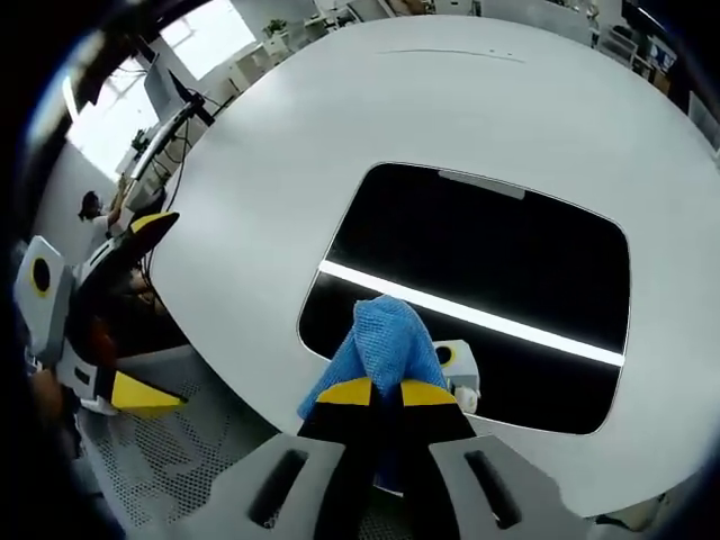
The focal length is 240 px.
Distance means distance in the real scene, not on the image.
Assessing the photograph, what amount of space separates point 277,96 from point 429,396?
571 mm

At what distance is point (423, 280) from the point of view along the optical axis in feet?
0.488

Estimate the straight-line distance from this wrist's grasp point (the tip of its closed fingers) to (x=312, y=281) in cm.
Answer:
8.8

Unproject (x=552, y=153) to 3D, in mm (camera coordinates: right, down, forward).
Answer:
(179, -118, 161)

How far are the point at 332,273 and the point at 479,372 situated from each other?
11.9cm

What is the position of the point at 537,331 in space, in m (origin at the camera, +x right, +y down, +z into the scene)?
(0.100, 0.036, 0.116)

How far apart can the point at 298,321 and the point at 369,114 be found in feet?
0.825

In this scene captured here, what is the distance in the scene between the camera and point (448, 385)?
12.0 cm

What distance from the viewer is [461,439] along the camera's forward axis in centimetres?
6.2

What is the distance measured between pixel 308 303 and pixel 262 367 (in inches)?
2.66

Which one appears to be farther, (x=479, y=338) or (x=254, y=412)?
(x=254, y=412)

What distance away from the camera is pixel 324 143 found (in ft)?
0.802

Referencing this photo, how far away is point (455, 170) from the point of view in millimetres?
174

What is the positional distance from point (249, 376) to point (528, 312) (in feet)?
0.696

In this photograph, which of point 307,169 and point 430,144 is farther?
point 307,169

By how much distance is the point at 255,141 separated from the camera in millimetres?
304

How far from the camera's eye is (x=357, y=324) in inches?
4.42

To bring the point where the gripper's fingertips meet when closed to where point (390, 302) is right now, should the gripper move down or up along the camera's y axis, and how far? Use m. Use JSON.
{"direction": "up", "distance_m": 0.041}

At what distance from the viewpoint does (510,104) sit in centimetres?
20.1

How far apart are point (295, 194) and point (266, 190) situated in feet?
0.162

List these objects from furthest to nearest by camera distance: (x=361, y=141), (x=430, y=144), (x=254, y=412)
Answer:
1. (x=361, y=141)
2. (x=430, y=144)
3. (x=254, y=412)

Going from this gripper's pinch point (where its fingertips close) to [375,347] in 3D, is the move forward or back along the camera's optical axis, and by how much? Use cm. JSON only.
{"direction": "back", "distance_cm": 2.3}

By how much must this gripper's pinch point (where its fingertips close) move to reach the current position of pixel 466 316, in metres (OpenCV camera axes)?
(0.045, -0.029, 0.005)

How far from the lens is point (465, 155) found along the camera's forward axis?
184mm

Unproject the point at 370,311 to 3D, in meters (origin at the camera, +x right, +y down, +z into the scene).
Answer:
(-0.001, 0.018, 0.114)

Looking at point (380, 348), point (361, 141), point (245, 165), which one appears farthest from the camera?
point (245, 165)

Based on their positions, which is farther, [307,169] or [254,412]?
[307,169]
